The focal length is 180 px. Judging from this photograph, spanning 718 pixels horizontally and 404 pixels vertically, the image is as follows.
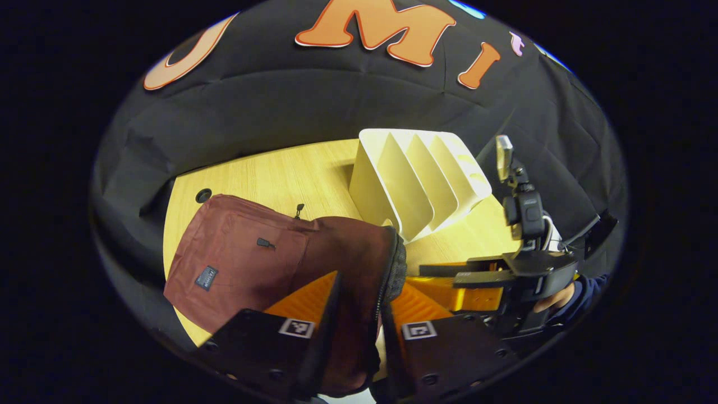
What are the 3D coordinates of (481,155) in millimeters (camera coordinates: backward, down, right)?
(-959, -396, 836)

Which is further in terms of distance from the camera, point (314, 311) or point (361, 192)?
point (361, 192)

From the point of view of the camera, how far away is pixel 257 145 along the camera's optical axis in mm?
445

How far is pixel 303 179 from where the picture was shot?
48.5 centimetres

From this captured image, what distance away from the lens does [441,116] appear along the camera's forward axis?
57.2cm

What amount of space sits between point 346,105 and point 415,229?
1.369 feet

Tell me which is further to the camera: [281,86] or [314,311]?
[281,86]

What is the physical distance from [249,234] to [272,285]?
0.112 meters

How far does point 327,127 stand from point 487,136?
0.971 metres

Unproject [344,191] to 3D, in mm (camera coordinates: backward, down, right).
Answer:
(-486, -47, -34)

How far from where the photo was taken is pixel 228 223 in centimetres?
27.4

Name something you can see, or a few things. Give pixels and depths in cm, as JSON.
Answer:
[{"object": "desk", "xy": [280, 179], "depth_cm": 46.9}]

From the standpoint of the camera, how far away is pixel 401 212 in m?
0.428

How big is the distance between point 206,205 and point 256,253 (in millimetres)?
158

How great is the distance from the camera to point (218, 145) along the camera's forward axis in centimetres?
36.2

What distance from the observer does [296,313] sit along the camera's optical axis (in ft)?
0.257

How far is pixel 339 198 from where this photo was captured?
46.8 cm

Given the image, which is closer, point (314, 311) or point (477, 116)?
point (314, 311)
